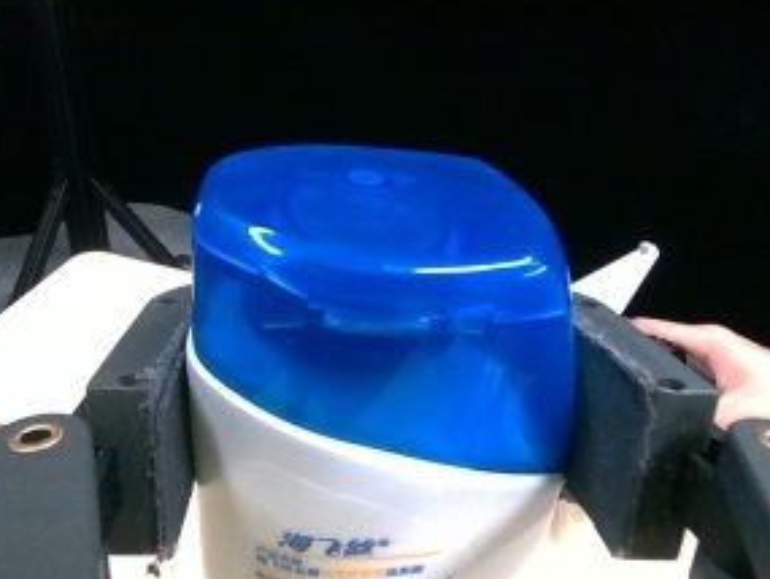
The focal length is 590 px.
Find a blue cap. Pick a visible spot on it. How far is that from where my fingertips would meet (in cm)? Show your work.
Where the fingertips would meet: at (368, 326), depth ≈ 11.4 cm
Blue cap: at (379, 312), depth ≈ 6.6 cm
Forward = object depth − fingertip depth = 6.6 − 11.4 = -4.8 cm
Right of the fingertips ≈ -0.3 cm
Down from the fingertips ≈ -0.5 cm
Straight-line distance = √(forward² + right² + down²) = √((-4.8)² + (-0.3)² + (-0.5)²) = 4.8 cm
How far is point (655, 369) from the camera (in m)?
0.073
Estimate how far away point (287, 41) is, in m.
1.018
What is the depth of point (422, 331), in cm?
6.7
